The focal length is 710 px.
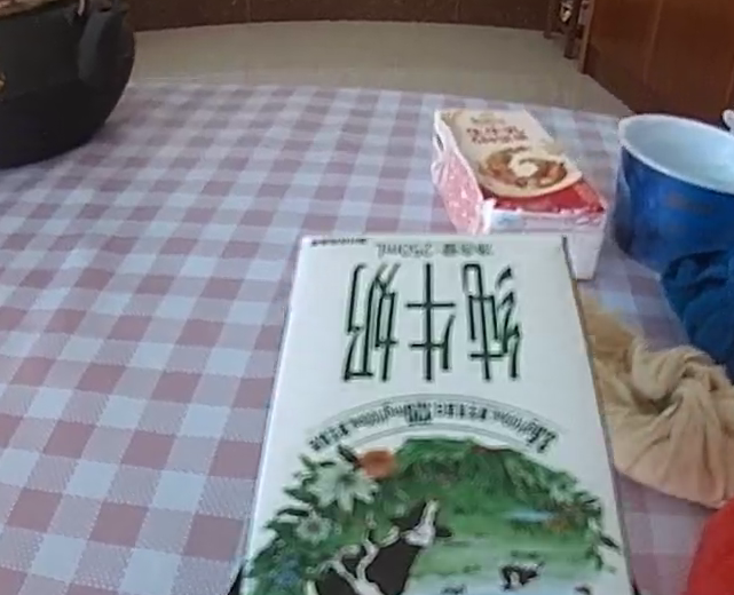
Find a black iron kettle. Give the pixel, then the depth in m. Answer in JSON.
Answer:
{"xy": [20, 80], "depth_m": 0.335}

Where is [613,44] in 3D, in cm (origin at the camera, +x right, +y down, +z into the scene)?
(71.6, -78.6, 192.3)

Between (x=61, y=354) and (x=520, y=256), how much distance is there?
0.184 meters

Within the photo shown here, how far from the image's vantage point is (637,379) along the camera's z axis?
7.75 inches

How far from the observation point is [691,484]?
17.9 centimetres

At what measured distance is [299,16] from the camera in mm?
2444

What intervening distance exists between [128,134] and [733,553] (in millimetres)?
397

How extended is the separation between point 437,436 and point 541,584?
0.027 metres

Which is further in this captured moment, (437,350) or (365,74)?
(365,74)

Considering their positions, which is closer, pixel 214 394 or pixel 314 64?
pixel 214 394

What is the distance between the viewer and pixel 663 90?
1.667 m

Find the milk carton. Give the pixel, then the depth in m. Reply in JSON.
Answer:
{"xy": [437, 538], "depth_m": 0.088}

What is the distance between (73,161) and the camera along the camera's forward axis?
1.253 feet

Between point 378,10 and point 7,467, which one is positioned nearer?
point 7,467

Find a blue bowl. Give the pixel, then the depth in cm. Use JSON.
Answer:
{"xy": [689, 188], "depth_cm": 26.3}

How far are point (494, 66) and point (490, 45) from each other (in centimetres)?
27.7

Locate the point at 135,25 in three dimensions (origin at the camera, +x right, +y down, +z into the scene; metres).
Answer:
(-0.859, -1.023, 2.362)

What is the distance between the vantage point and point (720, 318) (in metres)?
0.219

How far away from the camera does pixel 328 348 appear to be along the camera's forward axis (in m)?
0.115

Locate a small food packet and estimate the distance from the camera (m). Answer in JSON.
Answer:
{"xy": [518, 176], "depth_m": 0.293}

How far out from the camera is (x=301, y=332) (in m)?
0.118
